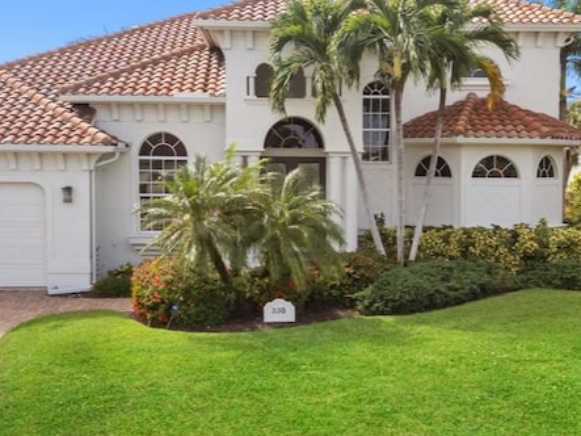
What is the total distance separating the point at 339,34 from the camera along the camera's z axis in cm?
1426

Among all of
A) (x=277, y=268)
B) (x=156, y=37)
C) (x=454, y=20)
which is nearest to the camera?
(x=277, y=268)

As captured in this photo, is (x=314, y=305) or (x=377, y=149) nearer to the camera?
(x=314, y=305)

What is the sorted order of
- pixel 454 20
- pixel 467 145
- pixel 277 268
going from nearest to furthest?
pixel 277 268 < pixel 454 20 < pixel 467 145

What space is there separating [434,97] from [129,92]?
8.74 metres

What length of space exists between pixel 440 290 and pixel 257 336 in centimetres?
426

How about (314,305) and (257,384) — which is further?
(314,305)

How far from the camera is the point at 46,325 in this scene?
1181cm

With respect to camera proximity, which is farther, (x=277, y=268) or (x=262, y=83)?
(x=262, y=83)

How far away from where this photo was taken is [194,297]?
12.0 metres

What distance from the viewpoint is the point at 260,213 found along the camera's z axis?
1178cm

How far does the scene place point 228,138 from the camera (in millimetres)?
16729

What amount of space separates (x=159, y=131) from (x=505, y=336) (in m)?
10.5

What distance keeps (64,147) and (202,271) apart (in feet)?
19.4

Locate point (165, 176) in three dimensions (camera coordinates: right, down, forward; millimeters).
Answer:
(-3313, -1098, 17191)

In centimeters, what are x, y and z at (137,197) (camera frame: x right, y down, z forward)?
(-416, -55, 1751)

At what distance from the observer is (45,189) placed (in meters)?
15.8

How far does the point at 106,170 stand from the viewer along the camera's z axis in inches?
682

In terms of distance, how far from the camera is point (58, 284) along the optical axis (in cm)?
1575

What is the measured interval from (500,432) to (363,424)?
1.53 metres

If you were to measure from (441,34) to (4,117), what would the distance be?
35.3 ft

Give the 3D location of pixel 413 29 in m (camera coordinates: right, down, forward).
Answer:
(2.63, -4.02, 14.00)

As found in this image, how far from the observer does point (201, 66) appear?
1864cm
